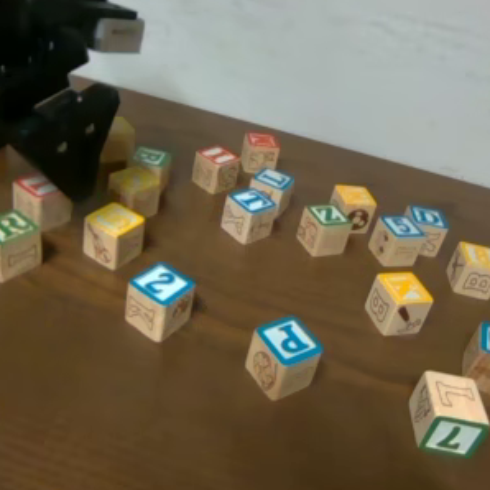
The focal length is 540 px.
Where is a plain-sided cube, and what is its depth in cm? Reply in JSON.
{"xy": [446, 410], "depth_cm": 27.9}
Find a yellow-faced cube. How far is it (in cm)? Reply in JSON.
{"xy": [476, 265], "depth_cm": 40.7}
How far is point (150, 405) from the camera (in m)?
0.283
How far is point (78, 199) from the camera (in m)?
0.345
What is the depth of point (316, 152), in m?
0.591
